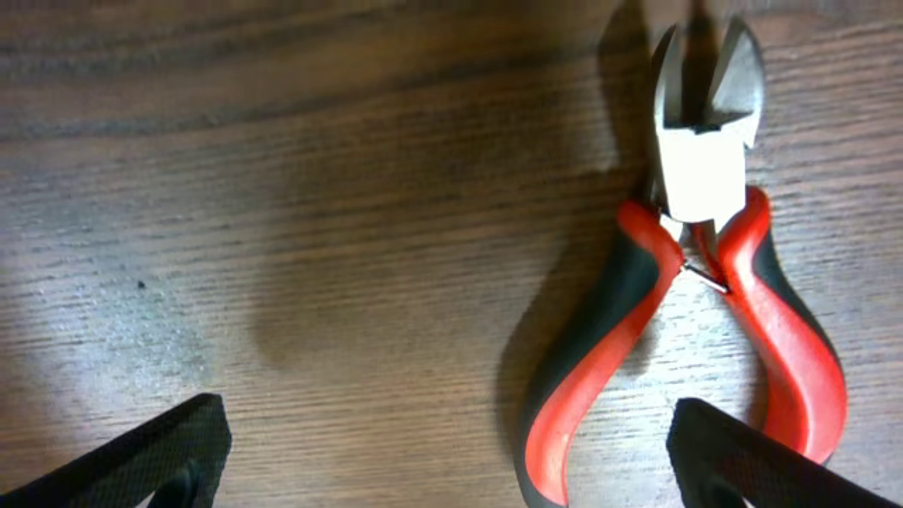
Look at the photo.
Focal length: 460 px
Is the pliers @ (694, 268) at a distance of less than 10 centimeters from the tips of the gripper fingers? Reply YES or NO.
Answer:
YES.
